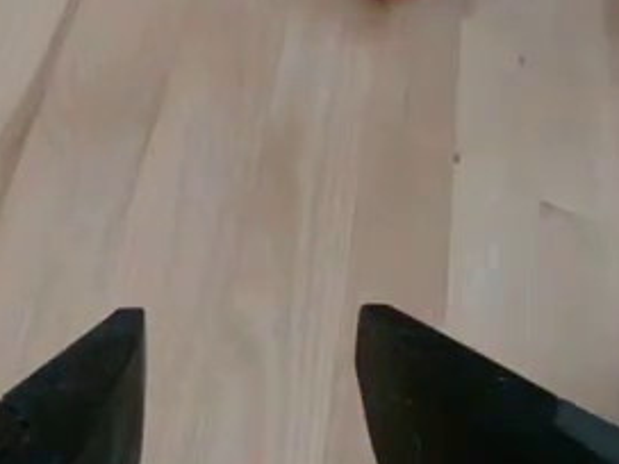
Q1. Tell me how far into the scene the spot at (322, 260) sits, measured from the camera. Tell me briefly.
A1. Depth: 305 millimetres.

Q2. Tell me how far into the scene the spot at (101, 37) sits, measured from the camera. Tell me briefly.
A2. Depth: 300 millimetres.

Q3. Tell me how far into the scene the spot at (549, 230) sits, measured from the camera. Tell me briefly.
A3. Depth: 366 millimetres.

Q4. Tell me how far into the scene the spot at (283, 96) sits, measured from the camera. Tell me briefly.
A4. Depth: 330 millimetres.

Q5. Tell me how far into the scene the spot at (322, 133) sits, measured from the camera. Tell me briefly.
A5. Depth: 331 millimetres.

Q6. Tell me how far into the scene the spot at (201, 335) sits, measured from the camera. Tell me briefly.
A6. Depth: 270 millimetres.

